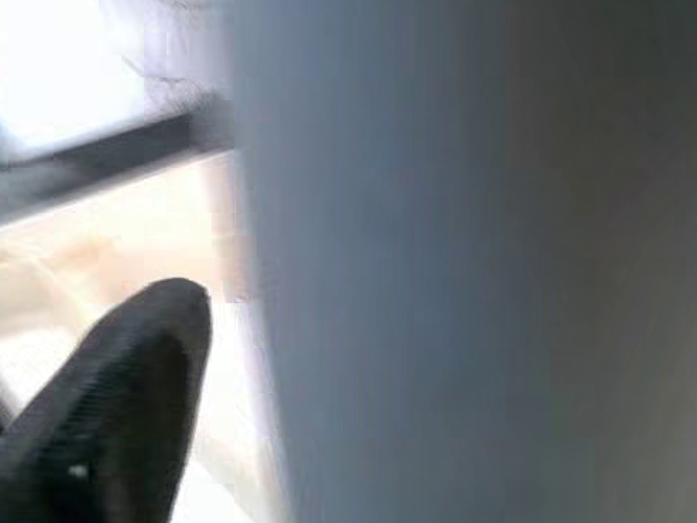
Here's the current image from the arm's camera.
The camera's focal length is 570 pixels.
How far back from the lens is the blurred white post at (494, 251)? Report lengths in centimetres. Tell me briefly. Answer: The blurred white post at (494, 251) sits 5.2 cm from the camera.
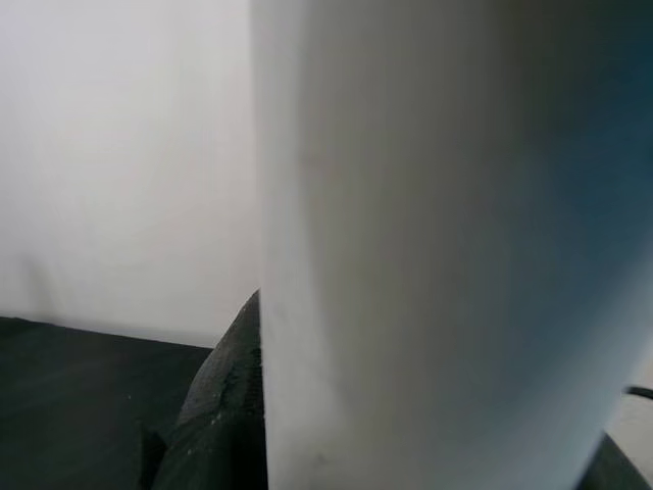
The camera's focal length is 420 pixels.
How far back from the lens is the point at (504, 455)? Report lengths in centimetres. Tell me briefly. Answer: The point at (504, 455) sits 5.4 cm from the camera.
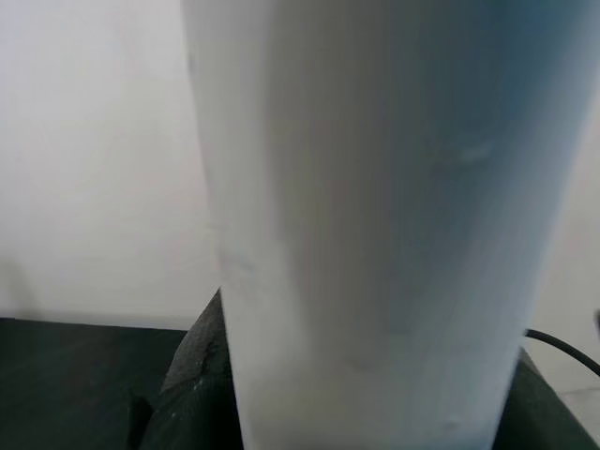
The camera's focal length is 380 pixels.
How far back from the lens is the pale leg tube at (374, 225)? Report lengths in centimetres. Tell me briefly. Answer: The pale leg tube at (374, 225) sits 5.6 cm from the camera.
